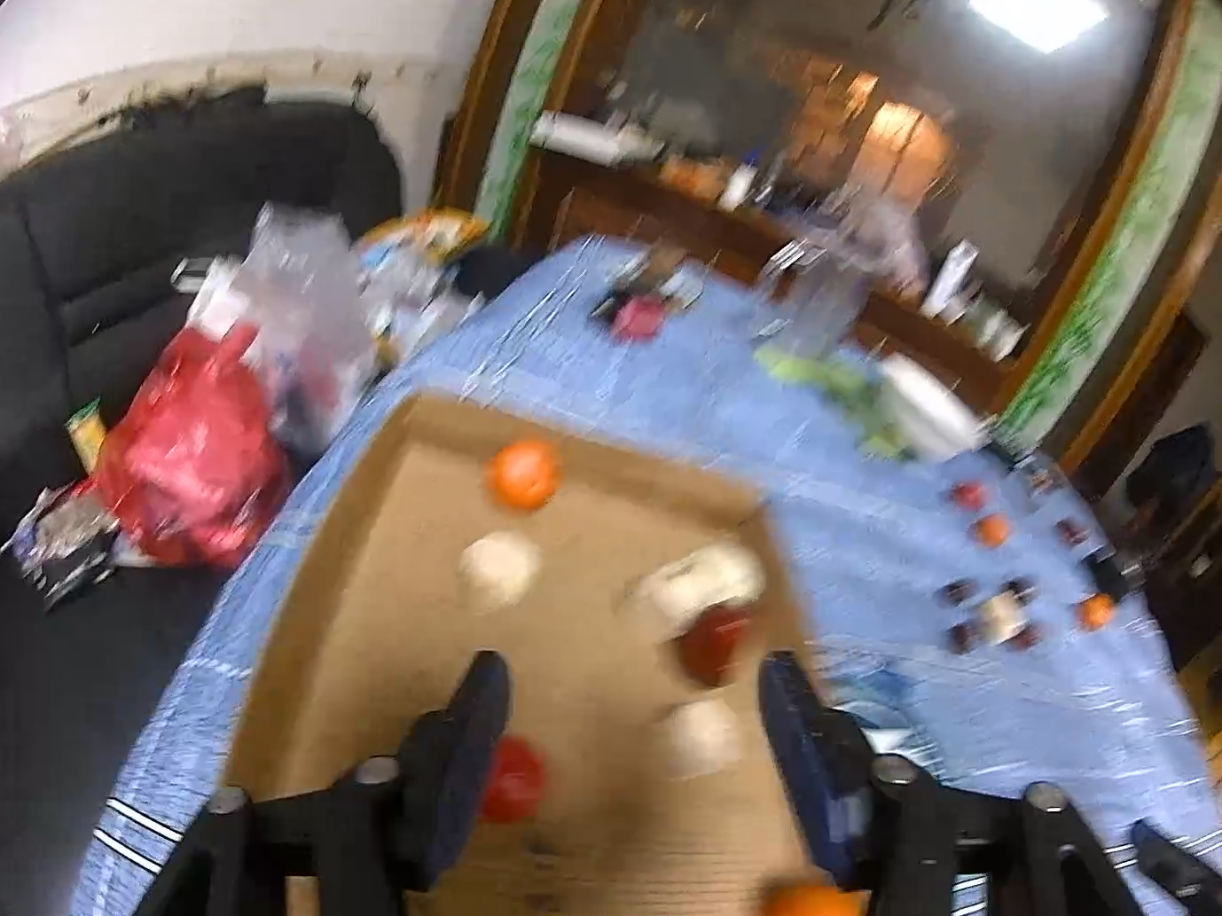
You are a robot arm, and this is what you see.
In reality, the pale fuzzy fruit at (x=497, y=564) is 0.036 metres wide.
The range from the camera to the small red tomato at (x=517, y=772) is 0.151 metres.
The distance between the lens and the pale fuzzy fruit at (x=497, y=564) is 0.218 metres.
